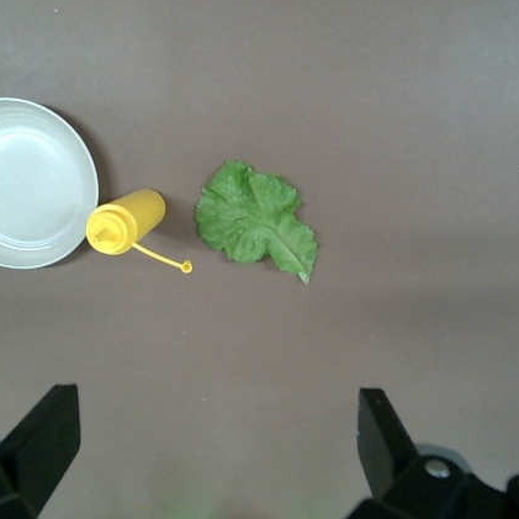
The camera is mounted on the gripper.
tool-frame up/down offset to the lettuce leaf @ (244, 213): 2.6 centimetres up
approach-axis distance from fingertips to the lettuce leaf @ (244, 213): 40.6 centimetres
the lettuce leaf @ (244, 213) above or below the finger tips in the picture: above
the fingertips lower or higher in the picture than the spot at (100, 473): higher
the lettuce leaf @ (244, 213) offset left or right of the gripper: 0.3 centimetres right
